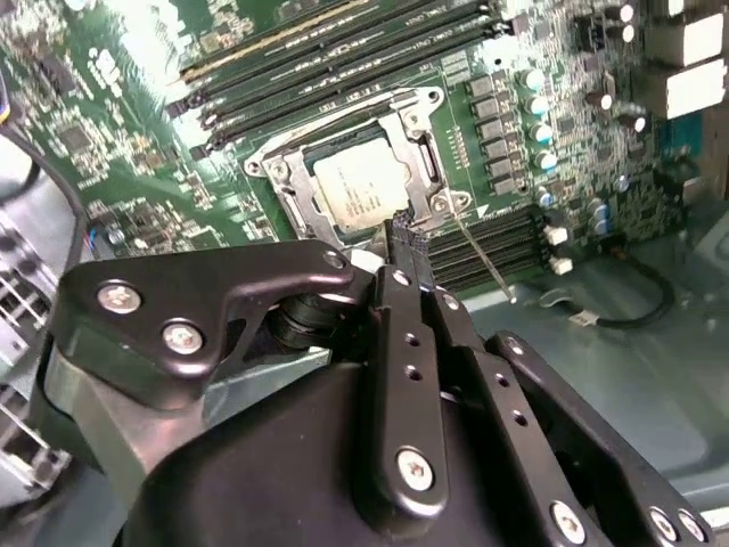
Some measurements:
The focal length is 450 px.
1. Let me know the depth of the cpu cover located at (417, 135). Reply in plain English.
Close to 21.9 centimeters.
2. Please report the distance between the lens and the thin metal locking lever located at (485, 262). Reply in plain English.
The camera is 25.9 centimeters from the thin metal locking lever located at (485, 262).
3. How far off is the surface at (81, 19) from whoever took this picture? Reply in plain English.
Roughly 19.1 centimeters.
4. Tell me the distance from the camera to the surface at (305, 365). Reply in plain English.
It's roughly 28.3 centimeters from the lens.
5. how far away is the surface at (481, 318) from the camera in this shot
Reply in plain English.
Depth: 26.3 centimeters.
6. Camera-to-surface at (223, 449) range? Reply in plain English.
6.2 centimeters from the camera.
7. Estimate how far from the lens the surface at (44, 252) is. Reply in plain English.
Approximately 26.2 centimeters.
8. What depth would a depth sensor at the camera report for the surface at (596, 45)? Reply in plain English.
It's 19.4 centimeters away.
